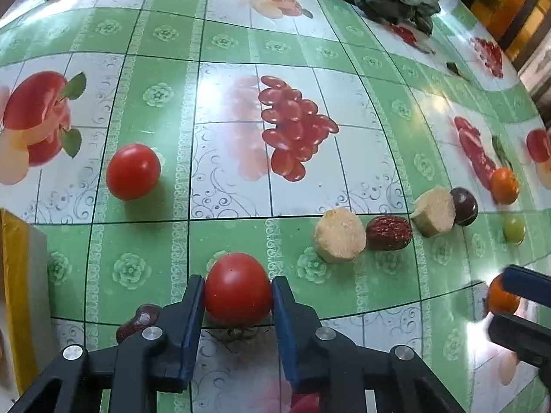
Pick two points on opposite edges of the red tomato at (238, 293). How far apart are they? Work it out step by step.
True span: about 3.4 cm
Endpoints: (238, 252), (238, 328)
Span in the image = 328 - 252 = 76 px
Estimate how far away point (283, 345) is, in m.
0.085
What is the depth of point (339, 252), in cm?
12.8
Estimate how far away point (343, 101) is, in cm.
18.3
